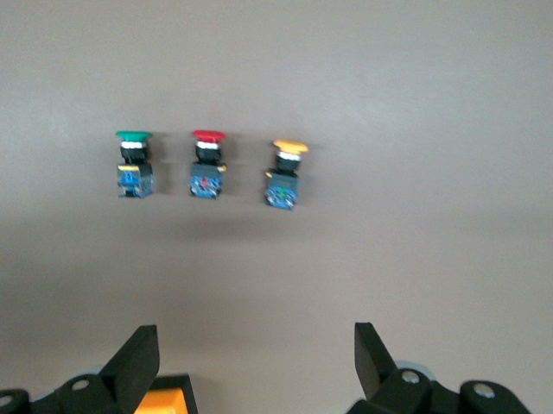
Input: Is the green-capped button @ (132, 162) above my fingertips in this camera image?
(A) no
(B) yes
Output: B
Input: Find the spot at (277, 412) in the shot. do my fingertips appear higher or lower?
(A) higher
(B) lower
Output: A
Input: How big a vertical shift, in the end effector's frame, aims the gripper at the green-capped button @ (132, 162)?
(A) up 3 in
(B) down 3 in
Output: A
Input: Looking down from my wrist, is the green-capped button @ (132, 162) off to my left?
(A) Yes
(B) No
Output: A
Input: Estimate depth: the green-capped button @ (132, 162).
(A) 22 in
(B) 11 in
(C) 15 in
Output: C
